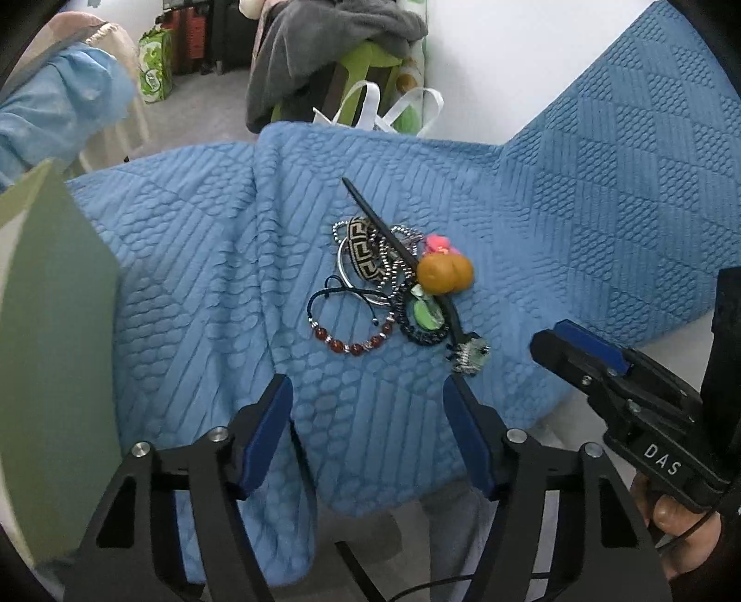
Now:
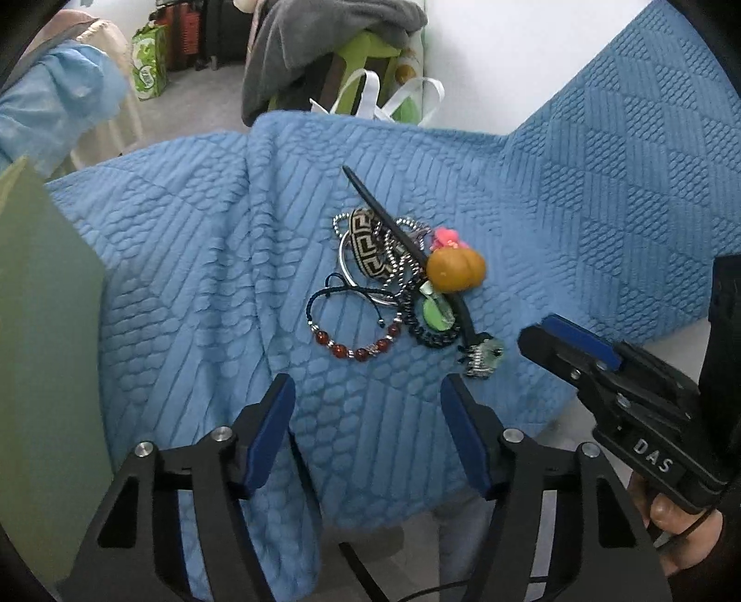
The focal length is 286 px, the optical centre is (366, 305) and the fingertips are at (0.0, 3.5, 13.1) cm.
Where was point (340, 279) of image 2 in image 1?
[338, 281]
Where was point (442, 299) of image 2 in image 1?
[432, 300]
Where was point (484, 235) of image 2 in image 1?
[475, 242]
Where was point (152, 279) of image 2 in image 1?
[165, 278]
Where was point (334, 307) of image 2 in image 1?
[332, 306]
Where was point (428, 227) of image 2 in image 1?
[421, 234]
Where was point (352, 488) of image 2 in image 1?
[345, 472]
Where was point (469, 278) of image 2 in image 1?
[456, 281]
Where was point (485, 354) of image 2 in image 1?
[472, 352]
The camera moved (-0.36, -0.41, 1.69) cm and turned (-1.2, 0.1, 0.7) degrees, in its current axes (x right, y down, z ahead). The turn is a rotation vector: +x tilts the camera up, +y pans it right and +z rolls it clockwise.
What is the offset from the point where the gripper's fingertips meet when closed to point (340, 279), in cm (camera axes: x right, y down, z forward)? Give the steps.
Match in image 1: (338, 281)
Lens distortion: small
With the camera's turn undone = (338, 281) rotated by (1.2, -0.1, -0.7) degrees = (337, 275)
Parallax in y = 275 - 279 = -4 px, too small to triangulate
Depth by eye ≈ 17.7 cm
Right of the camera = (x - centre x) * depth / focal length = (340 - 366) * 17.7 / 286 = -1.6 cm
Down from the camera = (y - centre y) * depth / focal length = (279 - 305) * 17.7 / 286 = -1.6 cm
From the fingertips = (right, down, depth) - fingertips = (-1.6, -1.6, 17.7) - (0.0, 3.5, 13.1) = (-1.6, -5.1, 4.6) cm
Between the fingers? no
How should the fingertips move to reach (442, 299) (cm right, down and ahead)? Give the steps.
Match in image 1: (432, 300)
Lens distortion: small
With the camera's turn undone = (432, 300) rotated by (1.2, -0.1, -0.7) degrees = (431, 293)
Parallax in x = 431 - 442 = -11 px
Pixels from centre = 431 - 366 = 65 px
Depth = (focal length * move right - pixels from centre * move ahead) / parallax = (286 * (-0.36) - 65 * 1.69) / (-11) = (-102.96 - 109.85) / (-11) = -212.81 / (-11) = 19.3 cm
Right of the camera ≈ 5.3 cm
Down from the camera ≈ -0.5 cm
From the fingertips = (right, down, depth) - fingertips = (5.3, -0.5, 19.3) - (0.0, 3.5, 13.1) = (5.3, -4.0, 6.2) cm
Between the fingers? no
